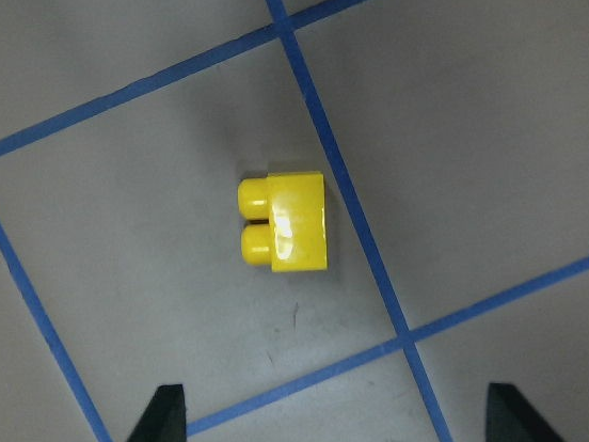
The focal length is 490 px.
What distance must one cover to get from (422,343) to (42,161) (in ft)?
0.98

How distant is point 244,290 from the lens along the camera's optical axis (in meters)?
0.36

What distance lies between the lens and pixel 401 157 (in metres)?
0.35

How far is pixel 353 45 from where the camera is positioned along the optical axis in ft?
1.09

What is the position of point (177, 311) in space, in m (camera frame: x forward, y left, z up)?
(0.361, 0.085, -0.065)

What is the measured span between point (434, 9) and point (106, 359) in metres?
0.34

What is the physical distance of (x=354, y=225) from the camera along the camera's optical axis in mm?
354

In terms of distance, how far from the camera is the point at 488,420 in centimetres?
14.5

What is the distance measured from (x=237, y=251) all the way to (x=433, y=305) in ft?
0.49

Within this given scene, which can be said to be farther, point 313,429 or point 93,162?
point 313,429

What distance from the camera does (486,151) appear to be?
1.143 ft

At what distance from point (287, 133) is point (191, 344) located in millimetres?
168

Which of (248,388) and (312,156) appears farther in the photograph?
(248,388)

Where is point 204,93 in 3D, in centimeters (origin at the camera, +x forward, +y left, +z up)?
(33.4, 6.1, 8.6)

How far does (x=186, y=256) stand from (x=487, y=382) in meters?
0.25

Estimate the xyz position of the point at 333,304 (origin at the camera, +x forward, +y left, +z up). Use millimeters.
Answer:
(365, -29, -62)

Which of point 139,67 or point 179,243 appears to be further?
point 179,243

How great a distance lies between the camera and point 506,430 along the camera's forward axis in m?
0.13

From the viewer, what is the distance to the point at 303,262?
324 millimetres

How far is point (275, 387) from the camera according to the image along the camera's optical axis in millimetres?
374

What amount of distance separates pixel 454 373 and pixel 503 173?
6.09 inches
